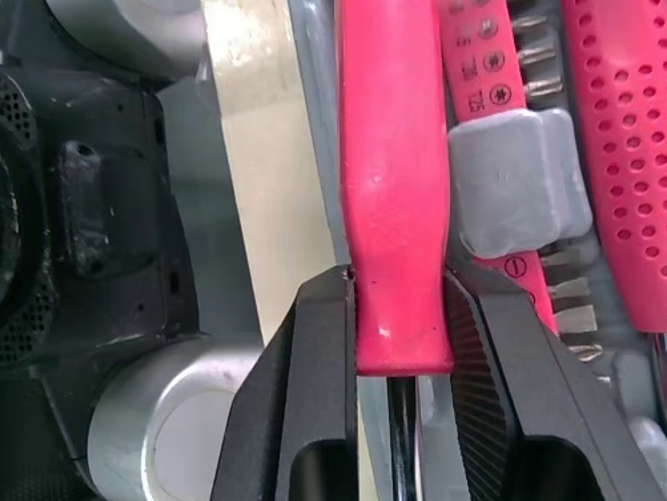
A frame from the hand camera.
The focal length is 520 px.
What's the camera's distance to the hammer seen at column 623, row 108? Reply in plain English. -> Depth: 10.5cm.
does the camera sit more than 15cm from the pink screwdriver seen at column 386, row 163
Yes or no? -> No.
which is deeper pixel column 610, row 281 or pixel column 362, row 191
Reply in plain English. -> Pixel column 610, row 281, by depth.
